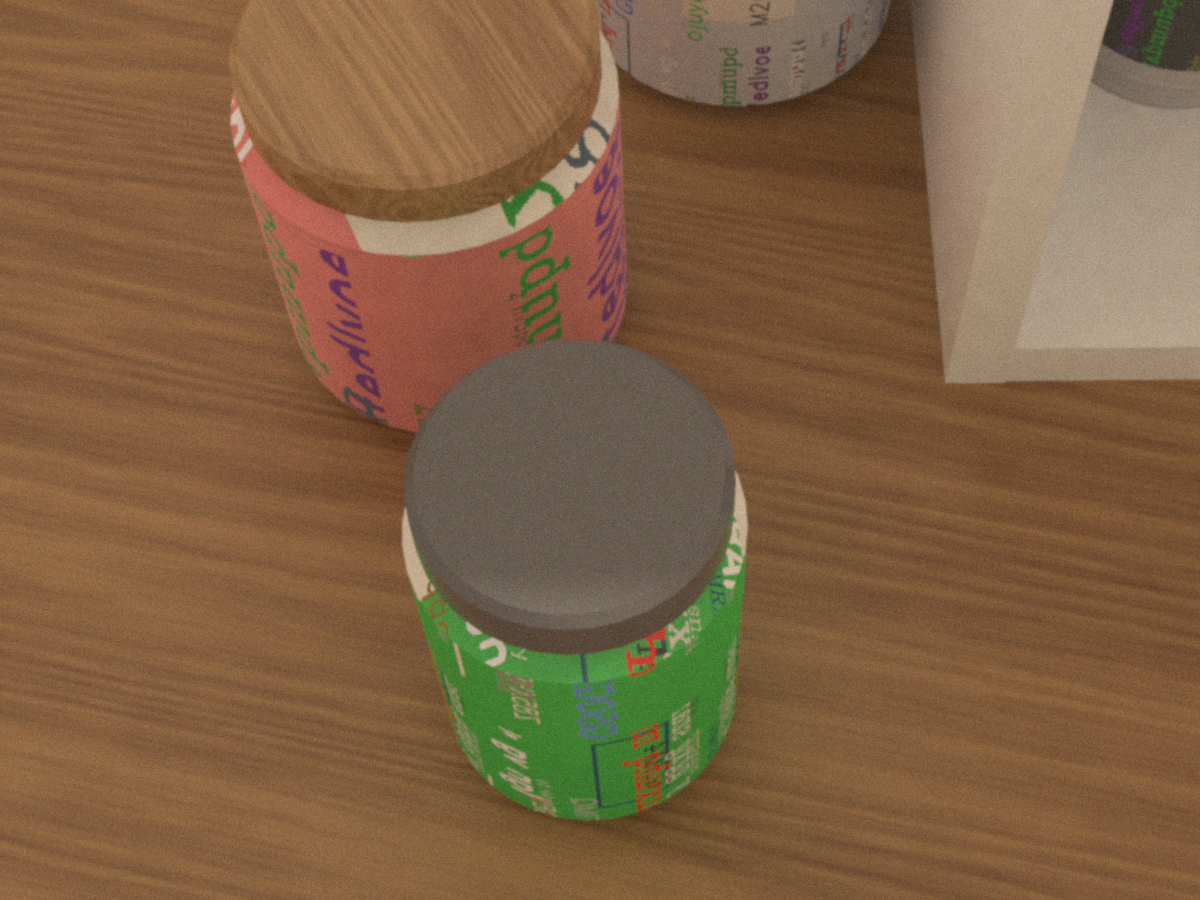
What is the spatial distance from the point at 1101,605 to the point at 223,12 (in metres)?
0.297

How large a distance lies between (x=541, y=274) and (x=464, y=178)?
0.040 metres

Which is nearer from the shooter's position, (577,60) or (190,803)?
(577,60)

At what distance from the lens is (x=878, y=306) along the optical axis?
0.484 m

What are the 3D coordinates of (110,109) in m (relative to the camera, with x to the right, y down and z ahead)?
(-0.137, -0.095, 0.527)

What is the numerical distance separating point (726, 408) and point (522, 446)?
0.431 feet

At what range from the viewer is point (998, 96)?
0.392 m

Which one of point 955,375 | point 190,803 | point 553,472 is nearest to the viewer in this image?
point 553,472

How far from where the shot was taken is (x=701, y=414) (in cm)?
35.0

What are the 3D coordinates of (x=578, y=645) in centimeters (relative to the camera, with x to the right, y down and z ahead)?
(-0.4, 3.5, 33.8)

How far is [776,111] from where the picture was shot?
0.518 m

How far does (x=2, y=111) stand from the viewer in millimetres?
528

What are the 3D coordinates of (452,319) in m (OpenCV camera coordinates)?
(-0.033, -0.029, 0.419)

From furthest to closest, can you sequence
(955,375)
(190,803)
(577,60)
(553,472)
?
(955,375) → (190,803) → (577,60) → (553,472)

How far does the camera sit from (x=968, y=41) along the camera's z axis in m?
0.431

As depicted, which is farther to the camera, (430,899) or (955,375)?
(955,375)

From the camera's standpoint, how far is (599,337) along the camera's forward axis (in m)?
0.462

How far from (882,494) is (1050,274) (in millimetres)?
71

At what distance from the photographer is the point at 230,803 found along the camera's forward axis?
16.72 inches

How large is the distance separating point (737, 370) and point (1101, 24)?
0.478 ft

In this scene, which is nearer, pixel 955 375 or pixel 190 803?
pixel 190 803

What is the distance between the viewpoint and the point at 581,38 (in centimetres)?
40.0

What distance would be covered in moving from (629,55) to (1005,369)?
5.32 inches
